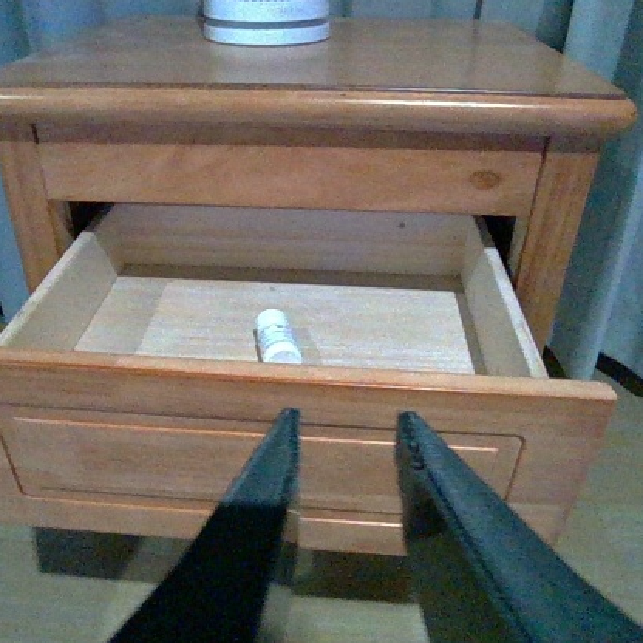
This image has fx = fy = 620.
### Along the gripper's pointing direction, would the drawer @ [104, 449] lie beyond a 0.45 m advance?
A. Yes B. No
B.

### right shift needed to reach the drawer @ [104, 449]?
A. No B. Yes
A.

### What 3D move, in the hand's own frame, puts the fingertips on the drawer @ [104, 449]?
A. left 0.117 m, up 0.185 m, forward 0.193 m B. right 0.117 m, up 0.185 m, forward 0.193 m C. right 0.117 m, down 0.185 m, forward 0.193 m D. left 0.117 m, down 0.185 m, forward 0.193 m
D.

